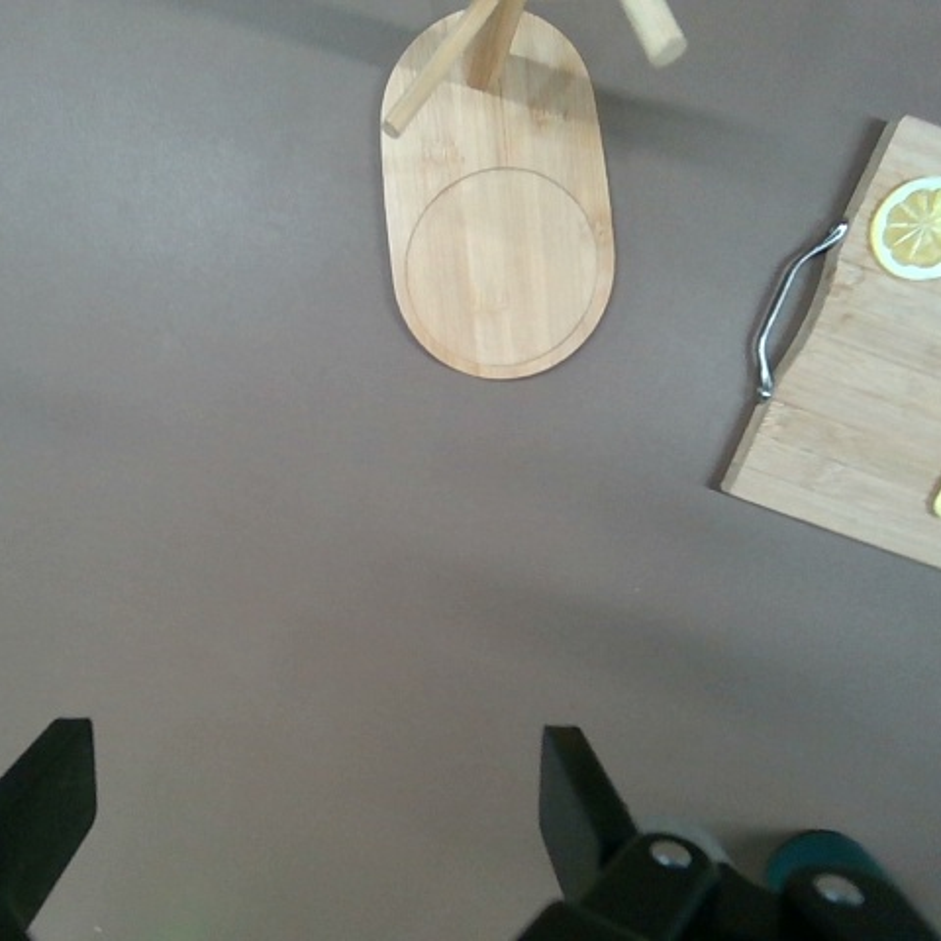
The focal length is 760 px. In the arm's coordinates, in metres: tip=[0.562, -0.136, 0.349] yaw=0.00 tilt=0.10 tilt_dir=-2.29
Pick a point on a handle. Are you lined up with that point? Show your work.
Handle: pixel (663, 53)
Where the gripper would land: (385, 485)
Gap right in the image ≈ 0.090 m
Gap up in the image ≈ 0.168 m
Image right, in the arm's axes = (cos(yaw), sin(yaw)) = (cos(0.00), sin(0.00)) = (1.000, 0.000)
Image up, in the arm's axes = (-sin(yaw), cos(yaw)) = (0.000, 1.000)
Move = gap right * image right + gap up * image up = 0.090 * (1.000, 0.000) + 0.168 * (0.000, 1.000) = (0.090, 0.168) m
New position = tip + move = (0.562, -0.136) + (0.090, 0.168) = (0.652, 0.032) m
Distance to move = sqrt(0.090^2 + 0.168^2) = 0.191 m
Lined up (within 0.02 m)? 0.191 >= 0.02, so no
